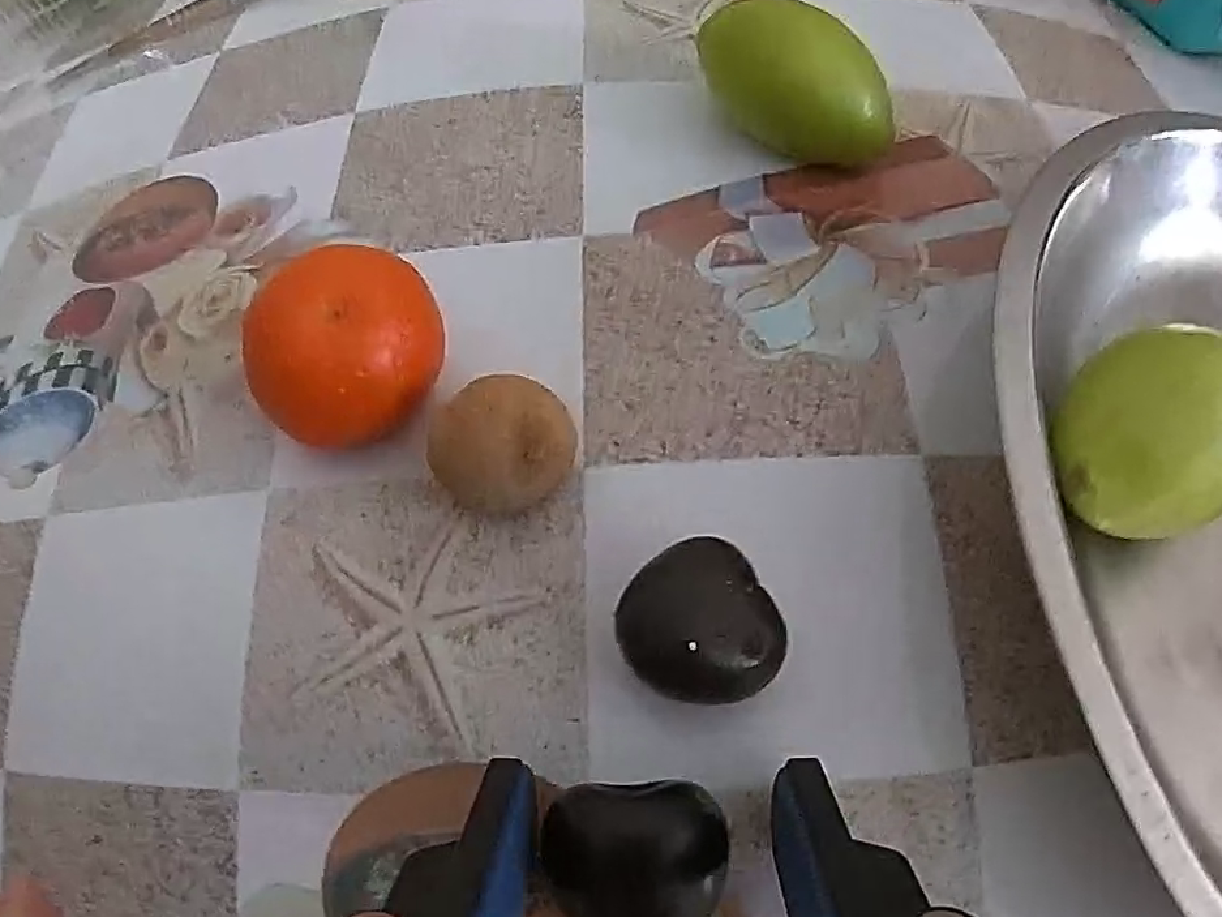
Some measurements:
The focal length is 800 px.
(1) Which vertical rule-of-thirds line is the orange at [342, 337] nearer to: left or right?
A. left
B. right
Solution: A
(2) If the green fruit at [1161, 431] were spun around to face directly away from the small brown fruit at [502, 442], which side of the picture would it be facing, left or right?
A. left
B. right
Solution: B
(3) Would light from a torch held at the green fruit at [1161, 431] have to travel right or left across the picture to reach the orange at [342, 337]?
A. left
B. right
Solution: A
